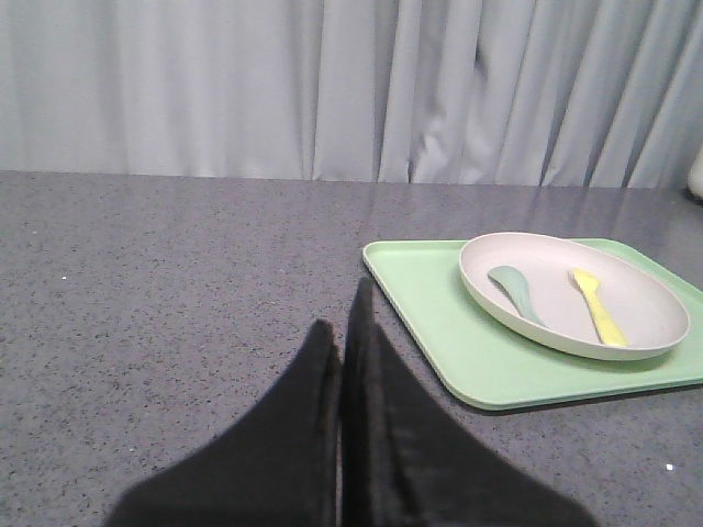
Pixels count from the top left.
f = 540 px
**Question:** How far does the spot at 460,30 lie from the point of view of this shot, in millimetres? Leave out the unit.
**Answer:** 775

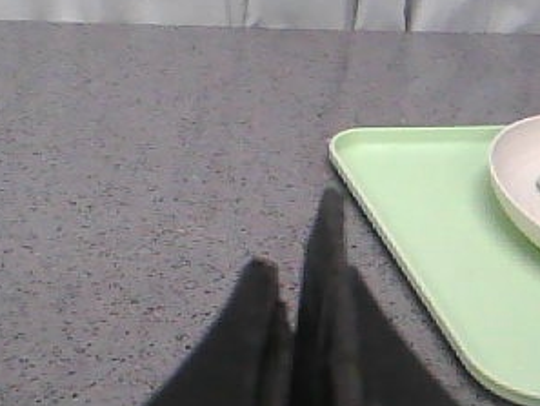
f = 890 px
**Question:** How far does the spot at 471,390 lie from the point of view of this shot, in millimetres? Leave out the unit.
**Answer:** 416

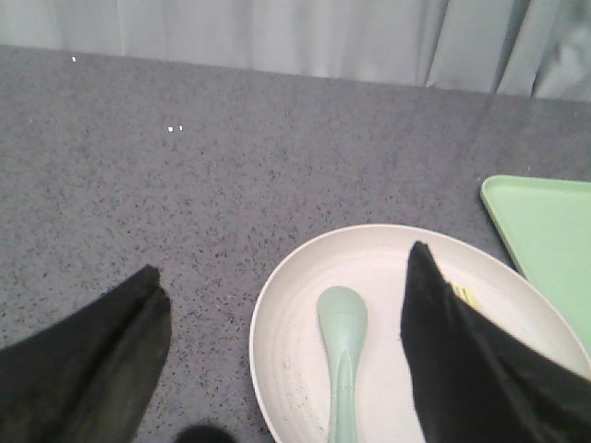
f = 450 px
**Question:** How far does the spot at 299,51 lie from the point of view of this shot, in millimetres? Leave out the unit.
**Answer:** 642

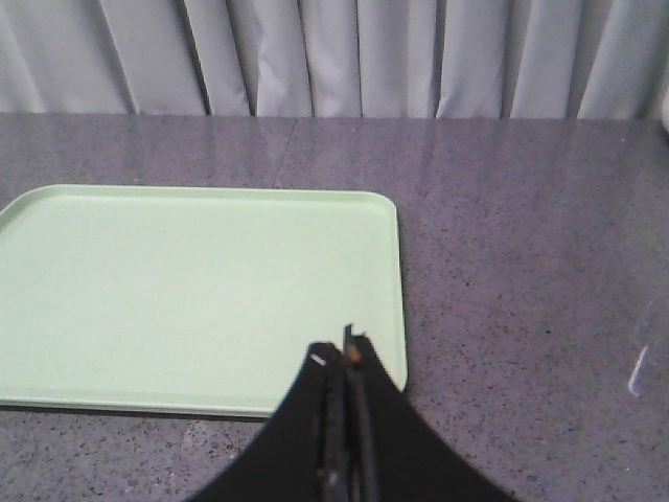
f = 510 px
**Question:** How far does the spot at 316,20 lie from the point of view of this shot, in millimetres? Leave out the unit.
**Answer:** 659

